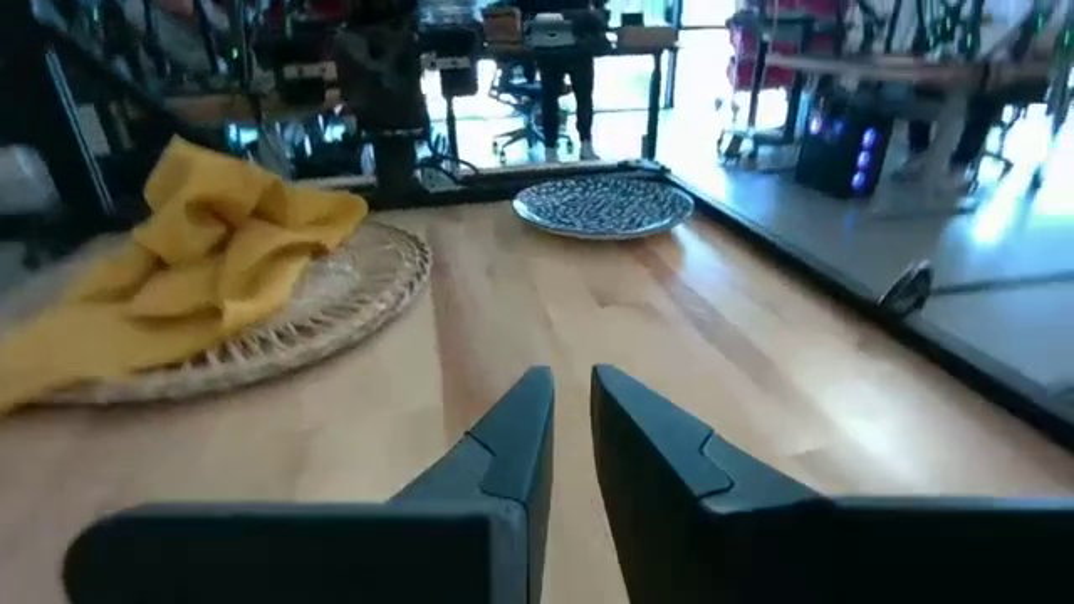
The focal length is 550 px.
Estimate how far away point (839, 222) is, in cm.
293.4
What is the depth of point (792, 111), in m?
3.783
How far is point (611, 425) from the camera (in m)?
0.086
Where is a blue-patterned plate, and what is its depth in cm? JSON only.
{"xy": [598, 207], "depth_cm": 66.9}
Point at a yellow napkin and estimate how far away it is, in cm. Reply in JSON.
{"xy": [203, 270], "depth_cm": 47.7}
